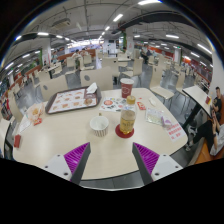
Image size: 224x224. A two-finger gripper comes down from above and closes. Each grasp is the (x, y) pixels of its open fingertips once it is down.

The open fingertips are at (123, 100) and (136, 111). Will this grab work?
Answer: Yes

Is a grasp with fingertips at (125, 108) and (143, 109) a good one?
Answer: No

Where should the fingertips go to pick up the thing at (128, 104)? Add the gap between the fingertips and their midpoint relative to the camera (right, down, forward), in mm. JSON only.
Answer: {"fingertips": [[123, 100], [138, 110]], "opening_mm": 76, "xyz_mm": [66, -22, 315]}

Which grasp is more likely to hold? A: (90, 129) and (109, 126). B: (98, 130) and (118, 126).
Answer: A

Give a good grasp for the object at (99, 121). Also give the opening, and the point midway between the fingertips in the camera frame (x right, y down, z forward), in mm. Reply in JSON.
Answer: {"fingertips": [[90, 129], [110, 126]], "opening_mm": 90, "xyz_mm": [-55, 73, 385]}

